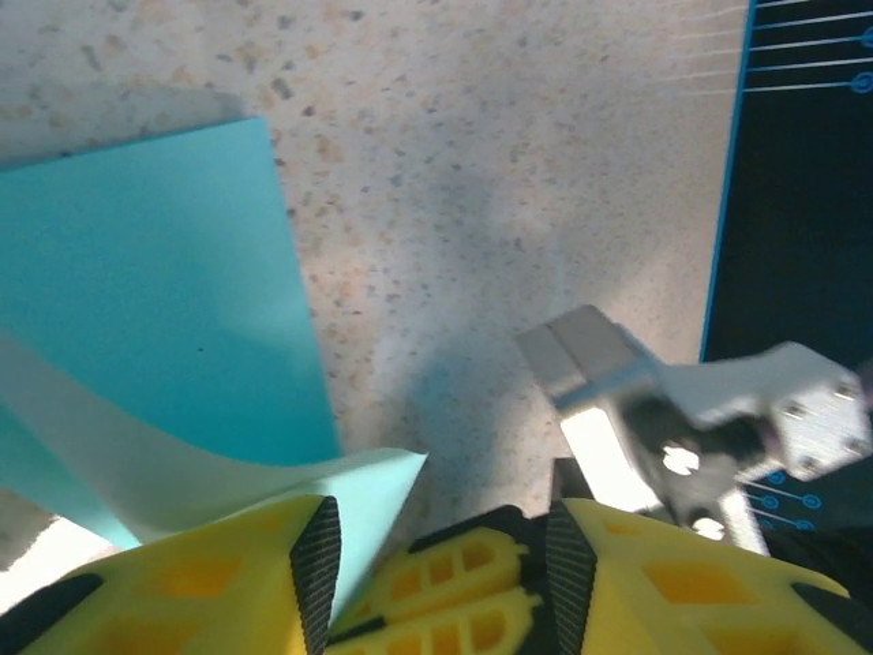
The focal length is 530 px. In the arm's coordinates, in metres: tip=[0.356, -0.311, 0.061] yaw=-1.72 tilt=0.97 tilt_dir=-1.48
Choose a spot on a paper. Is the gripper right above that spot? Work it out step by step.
Paper: at (137, 273)
Where the gripper would land: (376, 491)
Error right in the picture ≈ -0.023 m
Error up in the picture ≈ 0.042 m
Picture right, in the arm's axes = (cos(yaw), sin(yaw)) = (cos(-1.72), sin(-1.72)) = (-0.149, -0.989)
Picture up, in the arm's axes = (-sin(yaw), cos(yaw)) = (0.989, -0.149)
Move = error right × picture right + error up × picture up = -0.023 × (-0.149, -0.989) + 0.042 × (0.989, -0.149) = (0.045, 0.016) m
Target = tip + move = (0.356, -0.311) + (0.045, 0.016) = (0.401, -0.295) m
Length of the move = √(0.045² + 0.016²) = 0.048 m
Lined up (within 0.02 m)? 0.048 ≥ 0.02, so no
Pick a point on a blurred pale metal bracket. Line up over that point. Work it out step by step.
Blurred pale metal bracket: at (682, 410)
Where the gripper would land: (376, 491)
Error right in the picture ≈ 0.043 m
Error up in the picture ≈ 0.014 m
Picture right, in the arm's axes = (cos(yaw), sin(yaw)) = (cos(-1.72), sin(-1.72)) = (-0.149, -0.989)
Picture up, in the arm's axes = (-sin(yaw), cos(yaw)) = (0.989, -0.149)
Move = error right × picture right + error up × picture up = 0.043 × (-0.149, -0.989) + 0.014 × (0.989, -0.149) = (0.007, -0.045) m
Target = tip + move = (0.356, -0.311) + (0.007, -0.045) = (0.363, -0.356) m
Length of the move = √(0.007² + (-0.045)²) = 0.046 m
Already lined up (within 0.02 m)? 0.046 ≥ 0.02, so no
